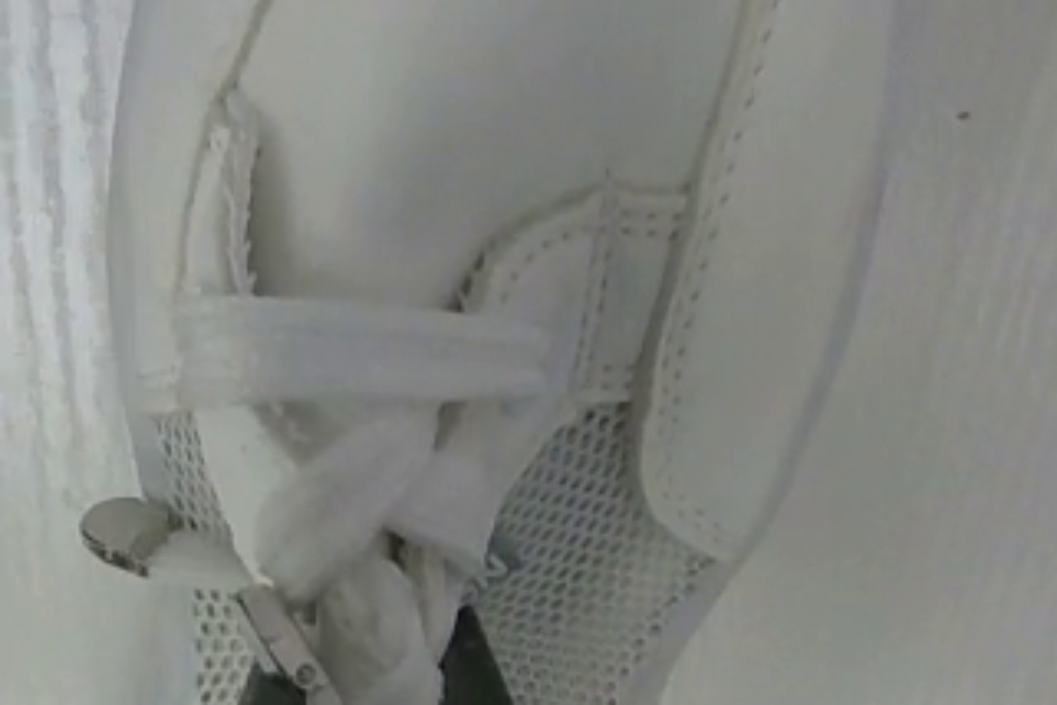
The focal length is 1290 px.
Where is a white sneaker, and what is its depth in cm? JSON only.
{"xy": [515, 31], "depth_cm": 11.2}
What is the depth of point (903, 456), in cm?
17.0
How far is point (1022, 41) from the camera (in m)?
0.150
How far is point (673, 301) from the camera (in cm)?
12.5
